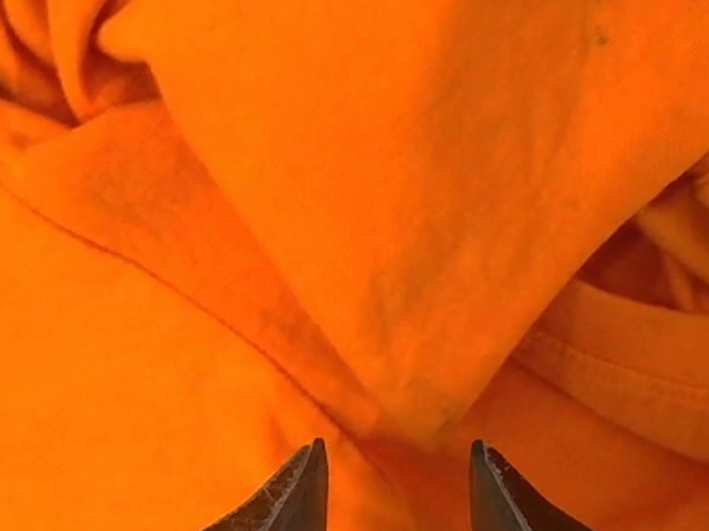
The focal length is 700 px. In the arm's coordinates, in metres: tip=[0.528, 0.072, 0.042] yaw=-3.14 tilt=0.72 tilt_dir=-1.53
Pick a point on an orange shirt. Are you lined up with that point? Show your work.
Orange shirt: at (618, 210)
Spot straight below the gripper: (400, 447)
Offset right in the picture ~ 0.043 m
Offset up in the picture ~ 0.053 m
Picture right, in the arm's axes = (cos(yaw), sin(yaw)) = (cos(-3.14), sin(-3.14)) = (-1.000, -0.002)
Picture up, in the arm's axes = (-sin(yaw), cos(yaw)) = (0.002, -1.000)
Move = offset right * picture right + offset up * picture up = 0.043 * (-1.000, -0.002) + 0.053 * (0.002, -1.000) = (-0.043, -0.053) m
Goal = tip + move = (0.528, 0.072) + (-0.043, -0.053) = (0.485, 0.019) m
Distance to move = sqrt((-0.043)**2 + (-0.053)**2) = 0.068 m
Lined up (within 0.02 m)? 0.068 >= 0.02, so no
